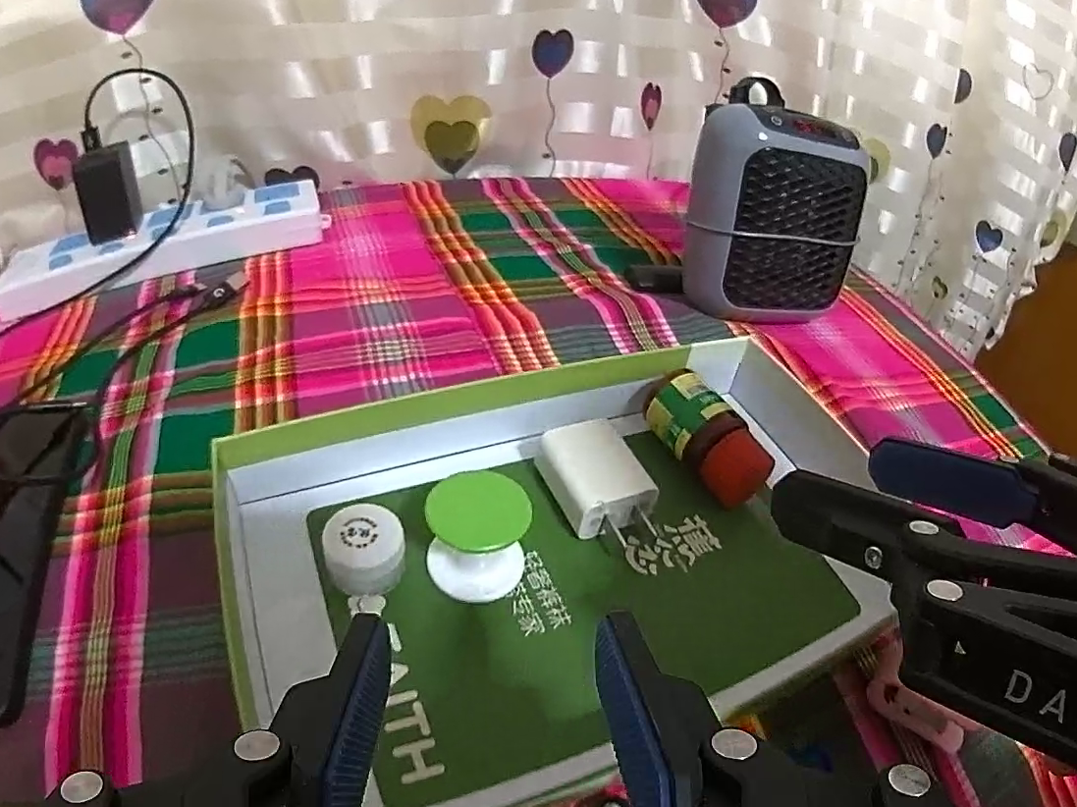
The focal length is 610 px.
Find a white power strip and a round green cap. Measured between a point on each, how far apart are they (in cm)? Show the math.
White power strip: pixel (279, 215), depth ≈ 36.5 cm
Round green cap: pixel (480, 511), depth ≈ 18.8 cm
Offset in the image plane ≈ 23.1 cm
Depth offset = 36.5 − 18.8 = 17.7 cm
Total distance = √(offset in the image plane² + depth offset²) = √(23.1² + 17.7²) = 29.1 cm
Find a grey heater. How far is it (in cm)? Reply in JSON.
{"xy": [780, 180], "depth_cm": 26.8}
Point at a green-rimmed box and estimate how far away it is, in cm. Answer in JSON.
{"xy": [491, 712], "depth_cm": 17.1}
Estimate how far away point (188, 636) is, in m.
0.182
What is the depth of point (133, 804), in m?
0.064
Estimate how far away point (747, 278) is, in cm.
30.7
